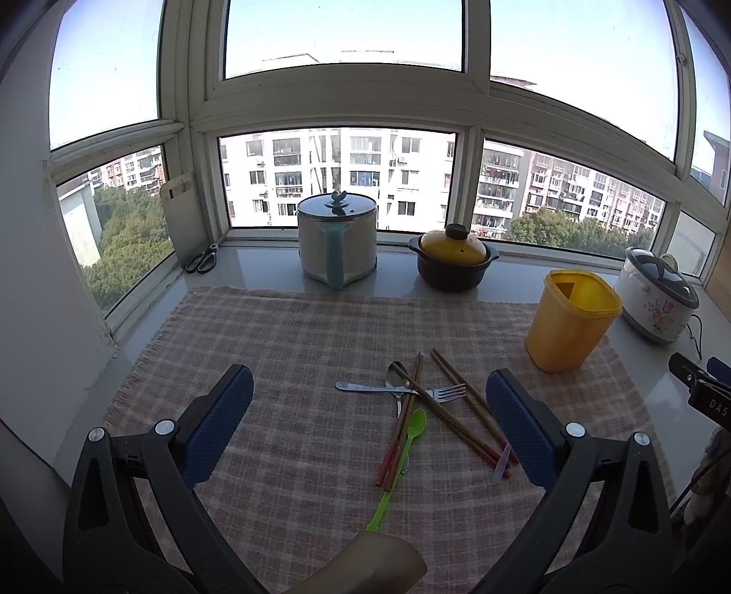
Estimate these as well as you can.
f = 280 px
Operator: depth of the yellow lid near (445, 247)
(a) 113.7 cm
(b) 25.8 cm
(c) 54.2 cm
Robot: c
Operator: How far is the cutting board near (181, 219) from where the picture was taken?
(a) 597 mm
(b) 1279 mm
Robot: a
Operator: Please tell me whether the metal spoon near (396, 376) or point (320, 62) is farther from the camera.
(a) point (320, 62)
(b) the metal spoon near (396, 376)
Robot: a
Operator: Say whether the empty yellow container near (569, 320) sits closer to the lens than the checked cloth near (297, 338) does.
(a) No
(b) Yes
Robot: b
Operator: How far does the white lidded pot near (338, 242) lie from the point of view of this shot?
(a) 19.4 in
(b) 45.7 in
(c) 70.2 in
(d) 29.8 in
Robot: a
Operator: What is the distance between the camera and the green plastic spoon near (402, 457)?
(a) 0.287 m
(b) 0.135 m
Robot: a
